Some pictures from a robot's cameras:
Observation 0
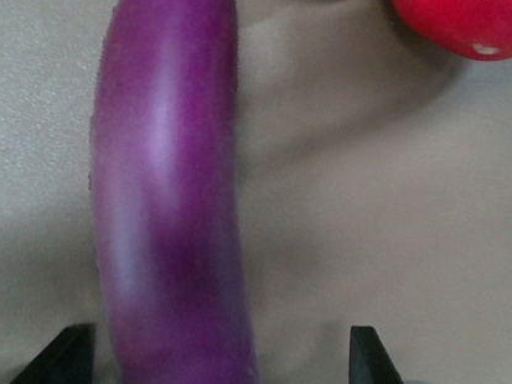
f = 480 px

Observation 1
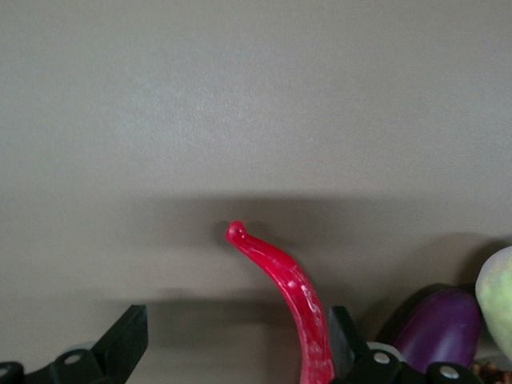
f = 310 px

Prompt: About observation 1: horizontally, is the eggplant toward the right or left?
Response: right

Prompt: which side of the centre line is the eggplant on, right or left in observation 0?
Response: left

